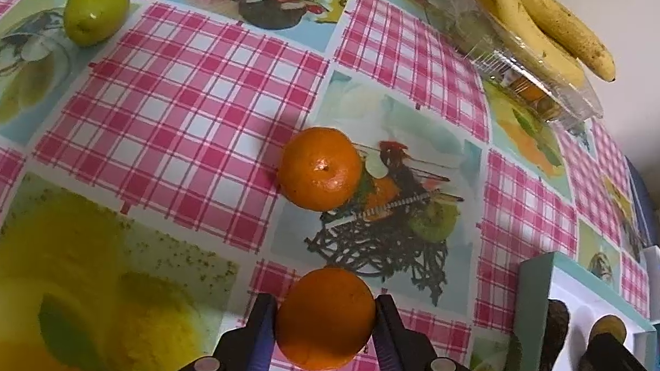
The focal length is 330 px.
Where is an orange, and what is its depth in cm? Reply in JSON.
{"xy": [325, 319], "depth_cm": 10.2}
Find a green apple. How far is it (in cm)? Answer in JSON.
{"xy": [96, 10], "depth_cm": 11.9}
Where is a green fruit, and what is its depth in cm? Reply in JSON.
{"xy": [433, 223], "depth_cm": 18.2}
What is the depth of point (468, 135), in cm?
21.3
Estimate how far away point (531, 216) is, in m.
0.215
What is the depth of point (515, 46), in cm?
21.5
